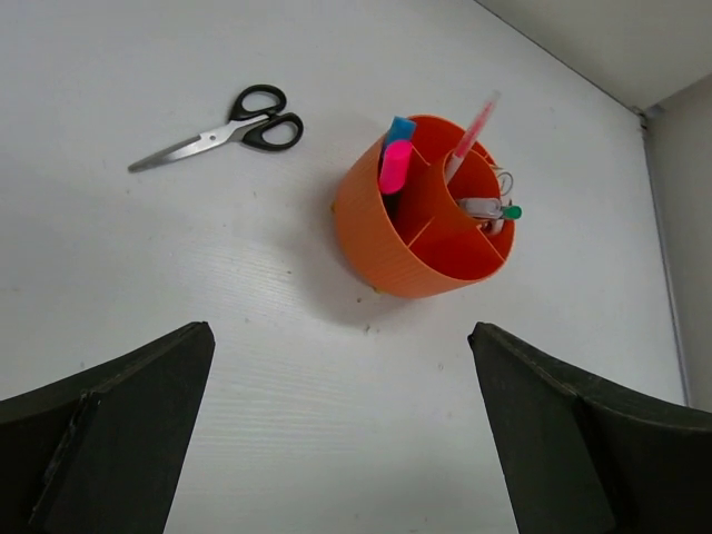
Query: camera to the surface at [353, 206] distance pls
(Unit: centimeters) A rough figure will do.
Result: About 36 cm from the camera.
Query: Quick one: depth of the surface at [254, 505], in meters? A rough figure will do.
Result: Approximately 0.32 m.
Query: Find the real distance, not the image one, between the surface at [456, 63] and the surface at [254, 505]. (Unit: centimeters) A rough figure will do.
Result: Straight line: 54 cm.
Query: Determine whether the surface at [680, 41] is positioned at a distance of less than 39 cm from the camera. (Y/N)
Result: N
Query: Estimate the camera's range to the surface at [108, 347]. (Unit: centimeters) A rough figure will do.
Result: 29 cm.
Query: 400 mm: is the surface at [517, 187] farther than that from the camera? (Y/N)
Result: Y
